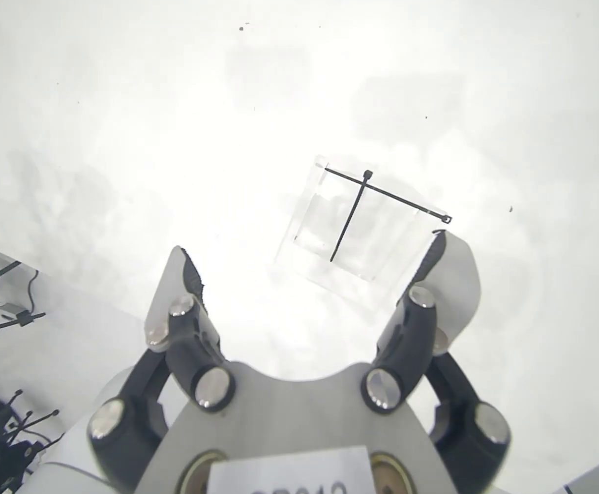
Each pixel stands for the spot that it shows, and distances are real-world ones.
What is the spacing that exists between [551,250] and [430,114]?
13.7cm

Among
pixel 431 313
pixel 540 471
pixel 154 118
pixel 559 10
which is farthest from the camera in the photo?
pixel 540 471

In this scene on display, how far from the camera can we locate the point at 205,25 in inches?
6.54

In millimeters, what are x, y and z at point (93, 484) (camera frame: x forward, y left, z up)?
(338, 302, -348)

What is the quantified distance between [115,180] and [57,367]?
3301mm

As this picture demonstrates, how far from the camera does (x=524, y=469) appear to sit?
23.7 cm

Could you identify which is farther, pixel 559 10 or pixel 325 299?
pixel 325 299

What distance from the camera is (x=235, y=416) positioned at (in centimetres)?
5.4

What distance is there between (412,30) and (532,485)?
1.503 feet

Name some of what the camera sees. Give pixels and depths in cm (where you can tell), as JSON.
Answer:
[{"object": "table", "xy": [135, 136], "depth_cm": 22.3}, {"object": "zip tie", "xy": [400, 200]}, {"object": "clear block", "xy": [380, 244]}]

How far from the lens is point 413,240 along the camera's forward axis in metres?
0.185

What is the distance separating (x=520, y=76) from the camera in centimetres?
12.8

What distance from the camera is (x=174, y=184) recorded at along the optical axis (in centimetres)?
23.1

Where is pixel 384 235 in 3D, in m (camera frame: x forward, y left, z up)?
(0.190, -0.076, 0.011)

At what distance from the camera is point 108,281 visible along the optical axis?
321 mm

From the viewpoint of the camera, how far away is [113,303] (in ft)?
1.102

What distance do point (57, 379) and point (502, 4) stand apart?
386.1 centimetres

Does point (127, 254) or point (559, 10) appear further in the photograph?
point (127, 254)
